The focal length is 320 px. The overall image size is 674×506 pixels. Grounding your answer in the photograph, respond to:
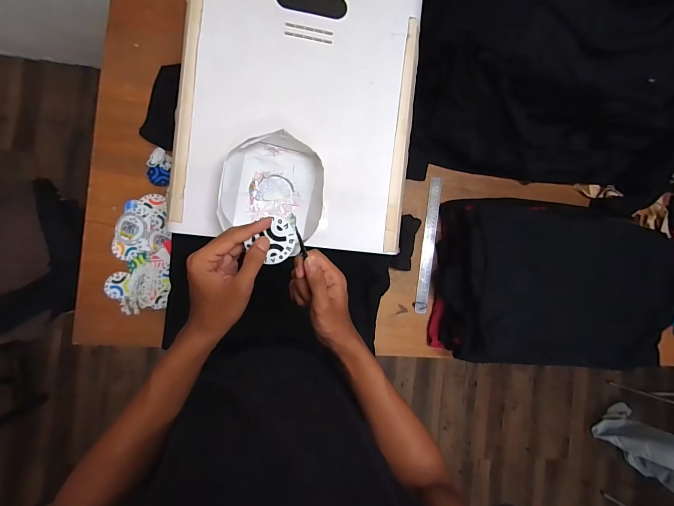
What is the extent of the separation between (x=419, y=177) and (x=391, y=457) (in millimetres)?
586

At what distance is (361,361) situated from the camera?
42.7cm

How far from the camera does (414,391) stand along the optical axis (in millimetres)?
1583

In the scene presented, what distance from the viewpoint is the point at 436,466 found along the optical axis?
41.7 centimetres

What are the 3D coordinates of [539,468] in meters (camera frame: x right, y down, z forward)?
(1.066, 1.131, 1.705)

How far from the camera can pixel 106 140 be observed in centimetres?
65.6

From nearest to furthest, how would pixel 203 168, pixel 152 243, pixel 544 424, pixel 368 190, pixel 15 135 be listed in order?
pixel 203 168, pixel 368 190, pixel 152 243, pixel 15 135, pixel 544 424

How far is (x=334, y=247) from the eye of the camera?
56.8 cm

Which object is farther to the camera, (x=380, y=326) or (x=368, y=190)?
(x=380, y=326)

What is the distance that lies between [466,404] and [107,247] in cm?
169.4

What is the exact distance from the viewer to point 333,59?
0.572 metres

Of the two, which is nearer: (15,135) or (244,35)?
(244,35)

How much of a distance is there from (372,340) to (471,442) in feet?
4.380

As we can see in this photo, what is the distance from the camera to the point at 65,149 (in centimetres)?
140.7

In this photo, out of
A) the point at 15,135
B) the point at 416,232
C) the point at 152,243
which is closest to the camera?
the point at 152,243

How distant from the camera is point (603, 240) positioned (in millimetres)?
745

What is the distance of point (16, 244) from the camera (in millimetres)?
825

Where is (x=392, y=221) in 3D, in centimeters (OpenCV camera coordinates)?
(10.1, -5.8, 59.5)

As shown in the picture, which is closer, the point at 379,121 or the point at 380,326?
the point at 379,121

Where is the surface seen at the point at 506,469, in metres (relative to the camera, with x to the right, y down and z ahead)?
(0.884, 1.126, 1.689)

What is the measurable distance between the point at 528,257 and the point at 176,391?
2.322 ft

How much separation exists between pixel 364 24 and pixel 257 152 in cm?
30.2

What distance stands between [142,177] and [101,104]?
0.168 meters
